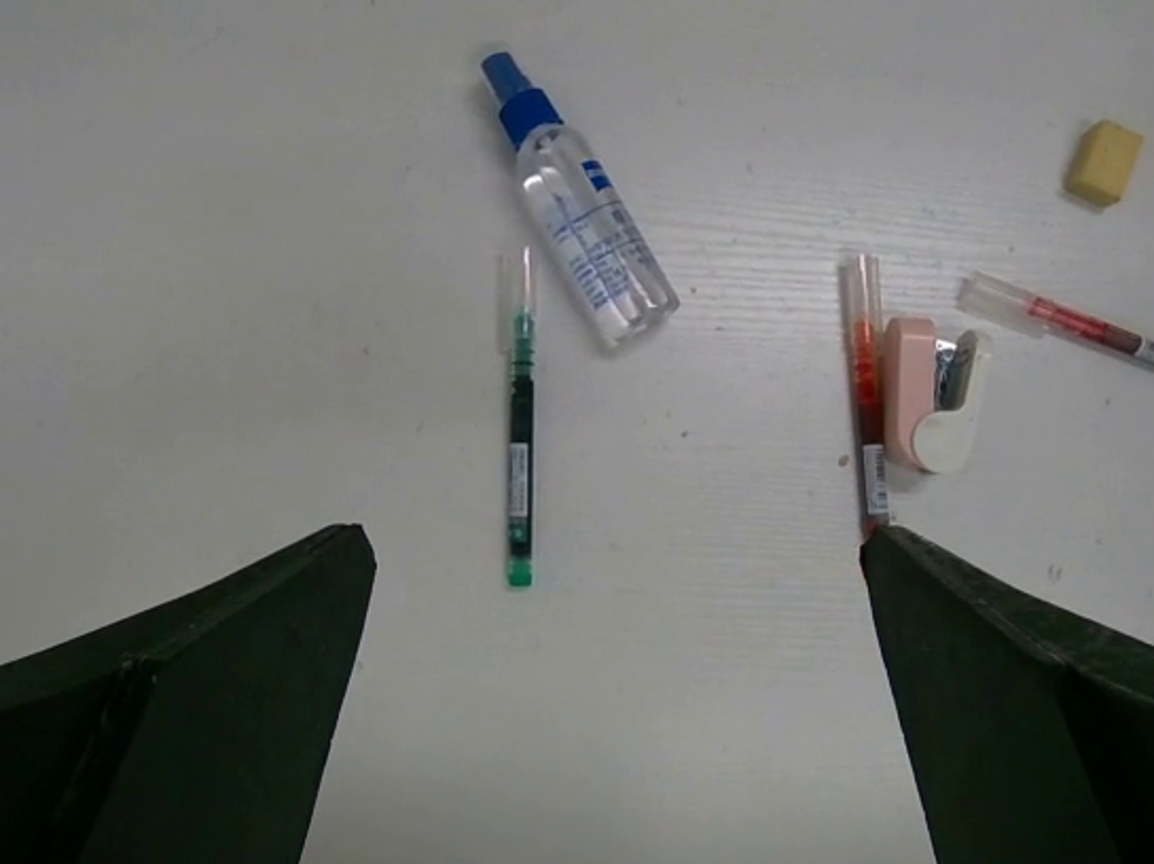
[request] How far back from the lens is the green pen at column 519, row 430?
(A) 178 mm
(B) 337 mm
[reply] B
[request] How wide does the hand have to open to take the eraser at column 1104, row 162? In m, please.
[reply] 0.026 m
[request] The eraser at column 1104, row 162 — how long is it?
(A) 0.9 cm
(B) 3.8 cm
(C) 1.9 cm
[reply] B
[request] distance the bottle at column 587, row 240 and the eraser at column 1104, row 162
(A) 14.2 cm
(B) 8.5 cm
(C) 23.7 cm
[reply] C
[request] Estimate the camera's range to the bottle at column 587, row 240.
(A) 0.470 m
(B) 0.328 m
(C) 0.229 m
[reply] B
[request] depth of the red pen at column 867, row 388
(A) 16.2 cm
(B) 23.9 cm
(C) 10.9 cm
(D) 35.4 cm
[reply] D
